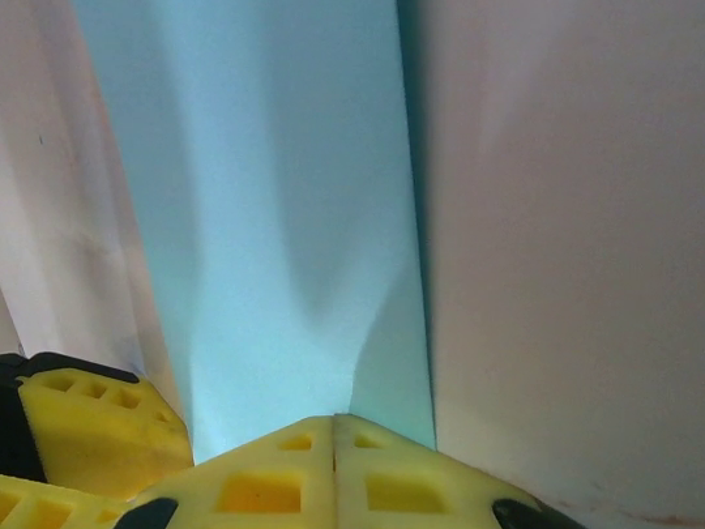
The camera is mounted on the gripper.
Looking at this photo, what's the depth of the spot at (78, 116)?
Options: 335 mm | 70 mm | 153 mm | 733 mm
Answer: 153 mm
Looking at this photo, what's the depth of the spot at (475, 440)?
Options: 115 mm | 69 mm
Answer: 69 mm
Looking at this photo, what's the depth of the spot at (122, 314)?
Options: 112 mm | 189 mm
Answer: 189 mm
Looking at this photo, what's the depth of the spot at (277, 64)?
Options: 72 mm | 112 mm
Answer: 72 mm
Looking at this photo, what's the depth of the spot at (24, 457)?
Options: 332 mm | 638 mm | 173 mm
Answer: 173 mm
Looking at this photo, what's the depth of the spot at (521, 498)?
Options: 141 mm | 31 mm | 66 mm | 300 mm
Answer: 66 mm
